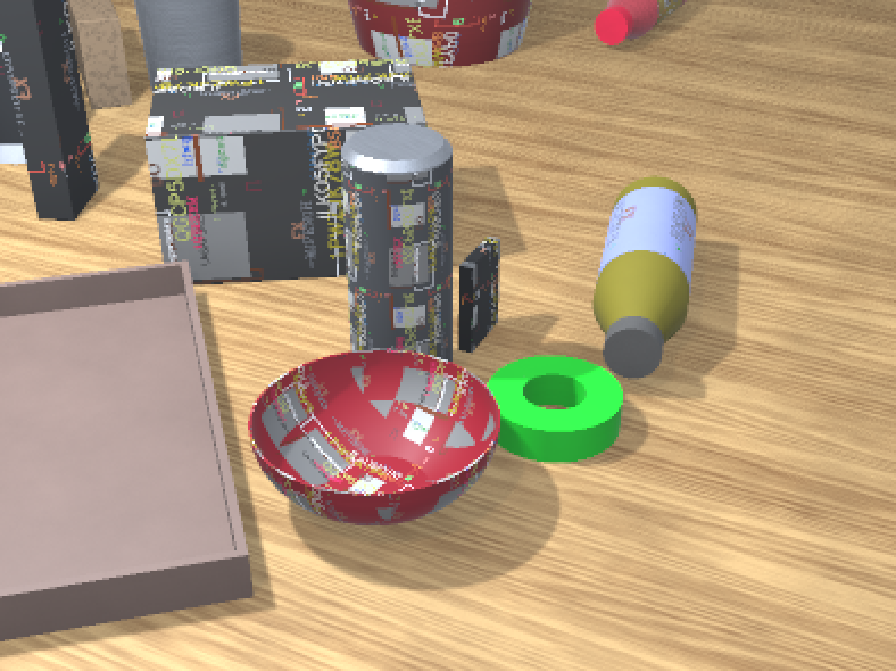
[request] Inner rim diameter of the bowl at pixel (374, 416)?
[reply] about 11.2cm
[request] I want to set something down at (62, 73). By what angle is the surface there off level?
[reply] about 90°
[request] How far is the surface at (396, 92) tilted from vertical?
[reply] about 90°
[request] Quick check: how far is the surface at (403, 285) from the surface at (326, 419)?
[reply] about 7.5cm
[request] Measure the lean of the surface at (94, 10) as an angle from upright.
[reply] about 89°
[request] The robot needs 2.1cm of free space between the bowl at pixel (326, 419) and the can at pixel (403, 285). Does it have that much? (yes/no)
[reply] no
